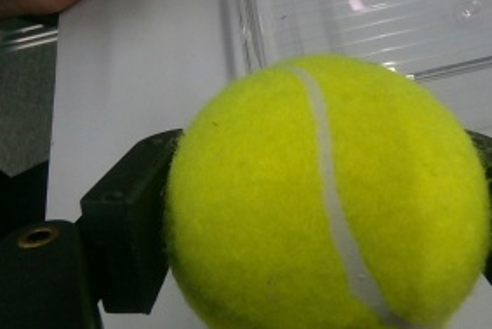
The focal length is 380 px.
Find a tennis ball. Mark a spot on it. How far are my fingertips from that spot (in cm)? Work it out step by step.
Where the fingertips would meet: pixel (316, 183), depth ≈ 11.2 cm
Tennis ball: pixel (329, 218), depth ≈ 6.4 cm
Ahead = object depth - fingertip depth = 6.4 - 11.2 = -4.8 cm
Right of the fingertips ≈ -0.2 cm
Down from the fingertips ≈ 0.3 cm
Straight-line distance = √(ahead² + right² + down²) = √((-4.8)² + (-0.2)² + 0.3²) = 4.8 cm
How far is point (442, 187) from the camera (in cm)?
6.8
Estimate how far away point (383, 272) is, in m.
0.06
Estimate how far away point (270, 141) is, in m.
0.07
